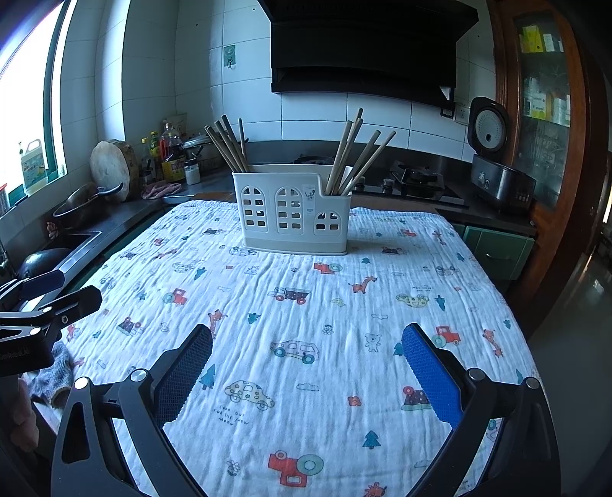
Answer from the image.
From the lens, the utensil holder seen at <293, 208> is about 368 millimeters away.
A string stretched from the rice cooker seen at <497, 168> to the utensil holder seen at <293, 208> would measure 888 millimeters.
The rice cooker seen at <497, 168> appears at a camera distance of 652 millimeters.
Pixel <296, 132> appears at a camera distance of 1085 millimeters.
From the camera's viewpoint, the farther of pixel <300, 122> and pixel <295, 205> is pixel <300, 122>.
